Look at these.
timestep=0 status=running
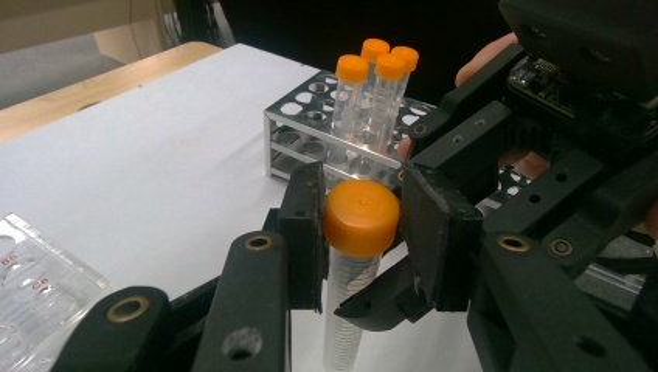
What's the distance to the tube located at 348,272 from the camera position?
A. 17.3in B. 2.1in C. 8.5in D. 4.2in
D
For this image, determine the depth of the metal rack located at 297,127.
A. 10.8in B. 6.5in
A
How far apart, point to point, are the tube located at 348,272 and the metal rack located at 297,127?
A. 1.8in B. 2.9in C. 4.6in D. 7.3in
D
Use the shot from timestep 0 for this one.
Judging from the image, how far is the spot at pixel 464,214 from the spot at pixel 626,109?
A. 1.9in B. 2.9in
B
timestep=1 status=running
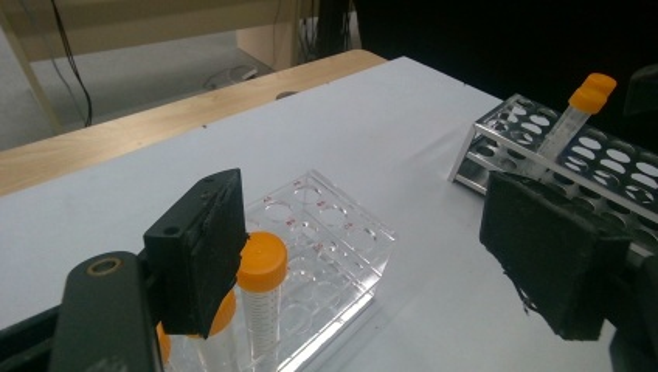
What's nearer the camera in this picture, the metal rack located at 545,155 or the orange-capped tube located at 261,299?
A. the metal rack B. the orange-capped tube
B
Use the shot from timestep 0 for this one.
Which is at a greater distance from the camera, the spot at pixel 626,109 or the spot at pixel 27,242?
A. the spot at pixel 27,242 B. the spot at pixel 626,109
A
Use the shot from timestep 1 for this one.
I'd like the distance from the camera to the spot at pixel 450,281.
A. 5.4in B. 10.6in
B
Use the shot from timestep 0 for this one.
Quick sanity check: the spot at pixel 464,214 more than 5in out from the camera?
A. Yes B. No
B
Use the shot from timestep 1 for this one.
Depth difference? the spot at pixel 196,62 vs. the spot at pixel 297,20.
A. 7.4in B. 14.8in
B
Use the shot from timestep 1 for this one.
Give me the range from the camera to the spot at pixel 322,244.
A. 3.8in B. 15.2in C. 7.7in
C
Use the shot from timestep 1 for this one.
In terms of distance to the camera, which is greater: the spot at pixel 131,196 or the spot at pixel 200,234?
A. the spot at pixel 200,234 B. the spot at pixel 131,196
B
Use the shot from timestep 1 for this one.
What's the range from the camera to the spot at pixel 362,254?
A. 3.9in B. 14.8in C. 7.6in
C
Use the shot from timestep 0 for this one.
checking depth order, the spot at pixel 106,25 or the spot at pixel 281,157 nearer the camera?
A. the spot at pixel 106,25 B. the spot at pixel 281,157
B
